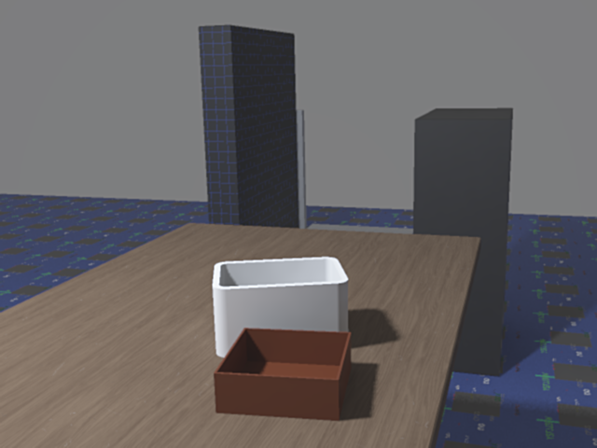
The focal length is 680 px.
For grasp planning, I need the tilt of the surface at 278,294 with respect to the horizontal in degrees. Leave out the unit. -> 90
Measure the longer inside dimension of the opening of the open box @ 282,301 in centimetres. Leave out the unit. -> 16
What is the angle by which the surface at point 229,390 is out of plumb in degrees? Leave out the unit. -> 0
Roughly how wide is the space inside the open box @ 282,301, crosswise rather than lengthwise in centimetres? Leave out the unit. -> 11
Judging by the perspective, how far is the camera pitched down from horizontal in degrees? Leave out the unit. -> 13
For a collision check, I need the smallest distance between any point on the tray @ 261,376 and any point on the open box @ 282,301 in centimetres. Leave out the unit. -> 2
